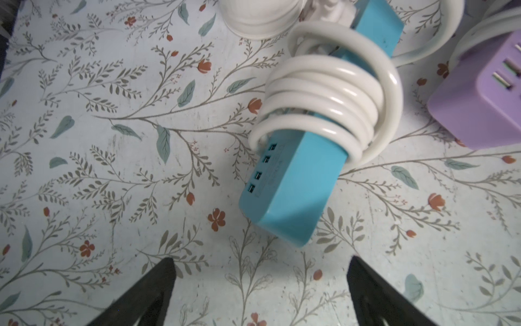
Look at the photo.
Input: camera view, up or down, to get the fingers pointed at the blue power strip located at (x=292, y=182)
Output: Up, in its own frame.
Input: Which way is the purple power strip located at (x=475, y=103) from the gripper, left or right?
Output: Easy: right.
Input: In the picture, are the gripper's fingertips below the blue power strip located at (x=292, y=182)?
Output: Yes.
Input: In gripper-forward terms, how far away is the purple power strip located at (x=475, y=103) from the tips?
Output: 4.3 cm or so.
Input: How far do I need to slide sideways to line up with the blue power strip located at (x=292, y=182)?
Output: About 1.6 cm to the right.
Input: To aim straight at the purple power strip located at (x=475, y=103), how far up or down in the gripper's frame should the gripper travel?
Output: Around 7.0 cm up, I think.
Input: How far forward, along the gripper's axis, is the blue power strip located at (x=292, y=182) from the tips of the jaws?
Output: 1.6 cm ahead.
